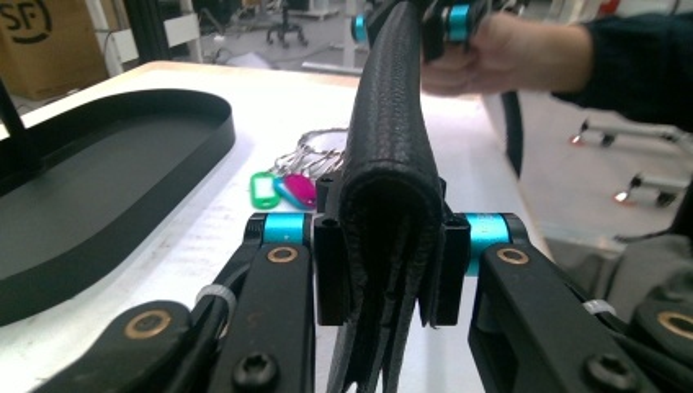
Prompt: How much is the distance from the cardboard box seen at column 41, row 41 to the case seen at column 384, row 197 (meters)? Leave out the unit.
Response: 2.637

Prompt: Length of the straight line joining the spot at column 499, row 300 and the spot at column 208, row 194 (meters)? Leave out the unit.
Response: 0.266

Prompt: Find which of the cardboard box seen at column 41, row 41 and the case seen at column 384, row 197 lies farther from the camera.
Response: cardboard box

Prompt: What distance separates the spot at column 420, row 359 from the camera (meters)? Leave out the unit.
Response: 0.181

Prompt: Nearer to camera: the spot at column 208, row 194, or the spot at column 499, row 300?
Response: spot at column 499, row 300

